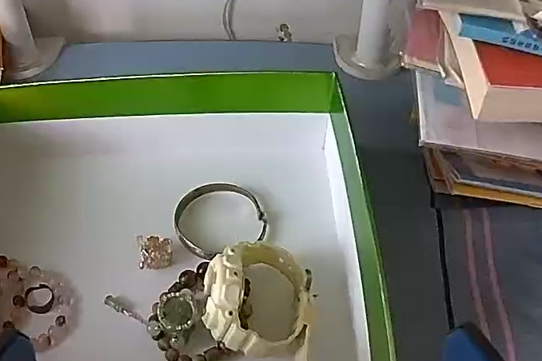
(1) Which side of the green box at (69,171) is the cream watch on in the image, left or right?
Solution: right
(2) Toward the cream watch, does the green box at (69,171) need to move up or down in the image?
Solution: down
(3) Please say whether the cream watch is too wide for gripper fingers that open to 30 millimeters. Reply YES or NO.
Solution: YES.
